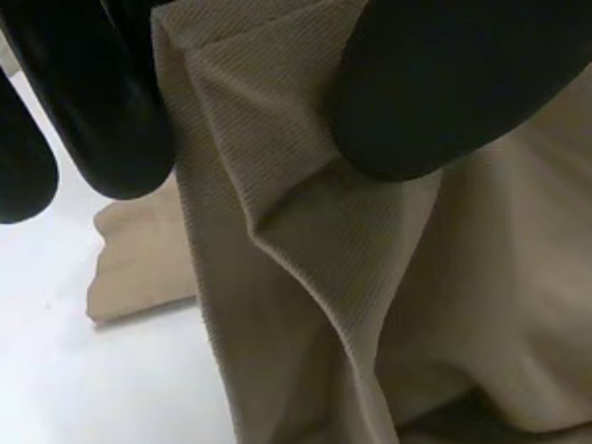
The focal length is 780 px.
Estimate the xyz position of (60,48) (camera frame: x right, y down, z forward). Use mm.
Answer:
(-36, -26, 115)

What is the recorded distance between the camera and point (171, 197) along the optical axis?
0.395 m

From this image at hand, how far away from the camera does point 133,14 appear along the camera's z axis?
13.4 centimetres

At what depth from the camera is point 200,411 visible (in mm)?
287

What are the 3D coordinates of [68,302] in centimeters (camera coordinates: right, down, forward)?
(-11.4, 4.0, 37.9)

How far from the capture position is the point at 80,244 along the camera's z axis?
1.362 feet

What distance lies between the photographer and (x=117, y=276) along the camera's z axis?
36.7cm

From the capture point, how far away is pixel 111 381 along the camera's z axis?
1.054 ft

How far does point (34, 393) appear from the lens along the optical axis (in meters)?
0.338

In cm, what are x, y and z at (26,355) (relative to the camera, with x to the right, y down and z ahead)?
(-12.8, 6.4, 36.0)

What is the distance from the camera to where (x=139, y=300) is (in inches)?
13.75

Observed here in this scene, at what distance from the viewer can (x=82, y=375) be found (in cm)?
33.3
